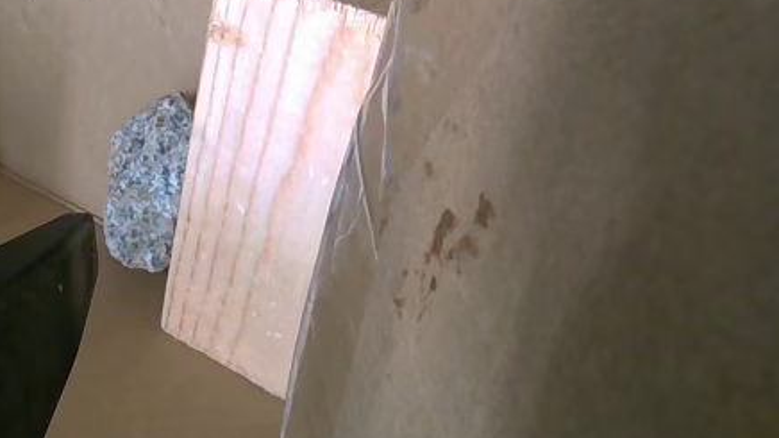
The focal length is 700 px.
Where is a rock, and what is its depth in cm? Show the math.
Pixel: (149, 147)
Edge pixels: (132, 266), (156, 102)
Span in pixels = √((156 - 132)² + (266 - 102)²) = 166 px
Actual span ≈ 5.7 cm
Depth = focal length × actual span / span in pixels = 700 × 5.7 / 166 = 24.0 cm
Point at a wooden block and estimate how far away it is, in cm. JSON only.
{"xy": [297, 22], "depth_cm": 17.4}
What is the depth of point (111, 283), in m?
0.244
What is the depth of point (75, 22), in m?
0.260
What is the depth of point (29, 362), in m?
0.085
